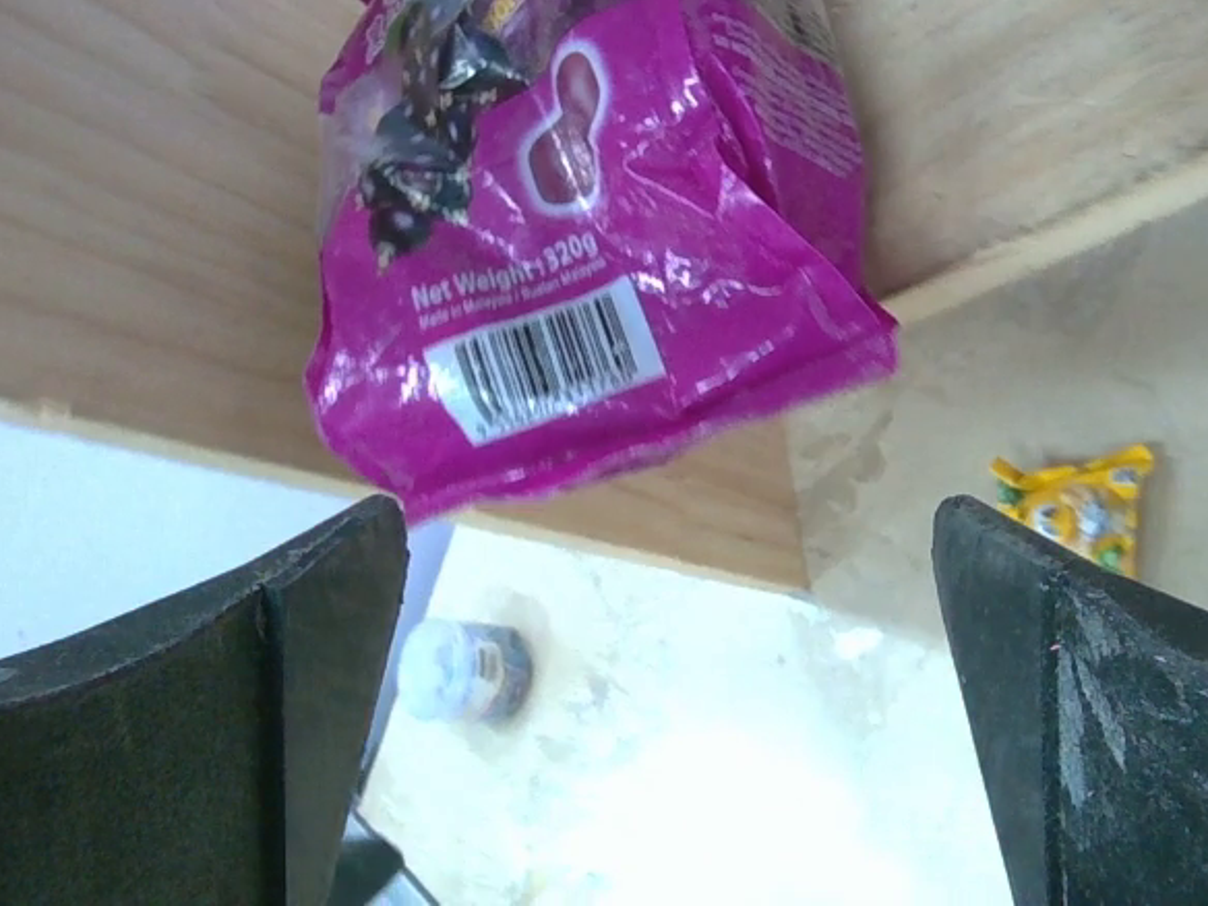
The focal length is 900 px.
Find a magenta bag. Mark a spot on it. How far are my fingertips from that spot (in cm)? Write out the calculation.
Where the fingertips would meet: at (669, 516), depth ≈ 15.0 cm
Magenta bag: at (598, 300), depth ≈ 18.3 cm
Ahead = object depth − fingertip depth = 18.3 − 15.0 = 3.3 cm
Right of the fingertips ≈ -1.5 cm
Down from the fingertips ≈ -4.0 cm
Distance = √(ahead² + right² + down²) = √(3.3² + (-1.5)² + (-4.0)²) = 5.4 cm
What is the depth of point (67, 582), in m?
0.50
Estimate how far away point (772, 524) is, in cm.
42.5
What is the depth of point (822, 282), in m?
0.16
